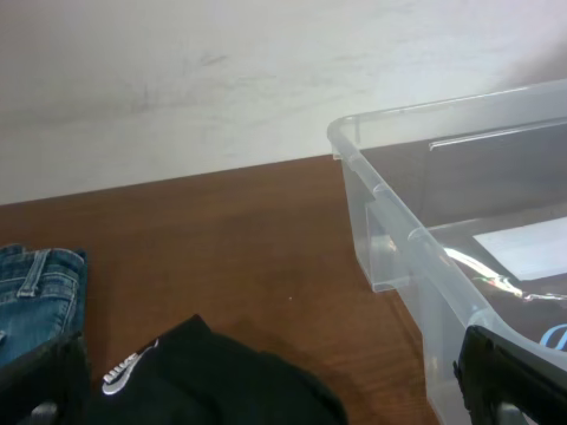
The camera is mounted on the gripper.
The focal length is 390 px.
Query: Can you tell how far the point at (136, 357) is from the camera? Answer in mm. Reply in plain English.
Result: The point at (136, 357) appears at a camera distance of 249 mm.
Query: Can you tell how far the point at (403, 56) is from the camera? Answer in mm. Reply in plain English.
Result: The point at (403, 56) appears at a camera distance of 570 mm.
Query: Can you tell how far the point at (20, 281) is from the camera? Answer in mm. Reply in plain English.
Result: The point at (20, 281) appears at a camera distance of 352 mm.
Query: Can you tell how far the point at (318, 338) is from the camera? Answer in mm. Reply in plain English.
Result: The point at (318, 338) appears at a camera distance of 310 mm.
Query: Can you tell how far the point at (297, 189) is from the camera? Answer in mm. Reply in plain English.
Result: The point at (297, 189) appears at a camera distance of 539 mm.
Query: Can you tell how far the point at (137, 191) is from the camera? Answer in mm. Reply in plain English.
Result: The point at (137, 191) appears at a camera distance of 608 mm.
